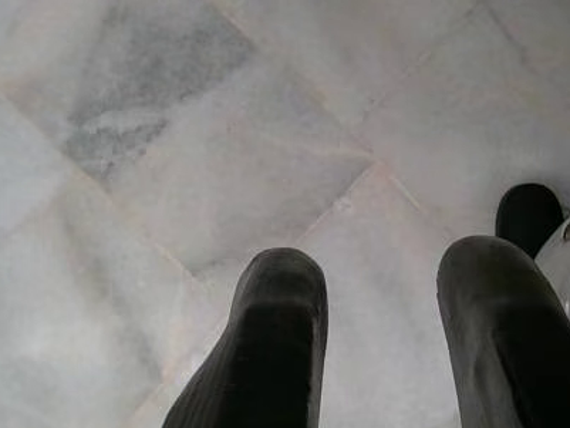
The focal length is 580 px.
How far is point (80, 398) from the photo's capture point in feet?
2.428

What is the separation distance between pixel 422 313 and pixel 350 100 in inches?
9.77

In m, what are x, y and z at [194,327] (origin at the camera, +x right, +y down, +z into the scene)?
(-0.107, 0.136, 0.695)

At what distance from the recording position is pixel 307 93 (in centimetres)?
64.6

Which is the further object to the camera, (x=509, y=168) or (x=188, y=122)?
(x=188, y=122)

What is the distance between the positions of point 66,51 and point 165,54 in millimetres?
124

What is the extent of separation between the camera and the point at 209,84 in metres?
0.673

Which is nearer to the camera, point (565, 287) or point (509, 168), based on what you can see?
point (565, 287)

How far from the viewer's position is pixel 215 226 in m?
0.681

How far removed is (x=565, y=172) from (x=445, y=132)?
132 mm

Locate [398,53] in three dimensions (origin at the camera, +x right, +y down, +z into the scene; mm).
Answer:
(122, -172, 621)

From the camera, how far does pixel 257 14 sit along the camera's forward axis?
0.656m

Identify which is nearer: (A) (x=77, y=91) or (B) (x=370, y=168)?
(B) (x=370, y=168)

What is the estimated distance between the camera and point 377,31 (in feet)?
2.054

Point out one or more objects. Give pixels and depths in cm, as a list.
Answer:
- pale tiled floor (100, 118): 70.9 cm

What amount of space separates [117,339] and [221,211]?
0.208 meters

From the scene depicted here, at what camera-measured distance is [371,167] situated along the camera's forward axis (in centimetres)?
63.3

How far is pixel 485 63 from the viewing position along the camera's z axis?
59.9 centimetres
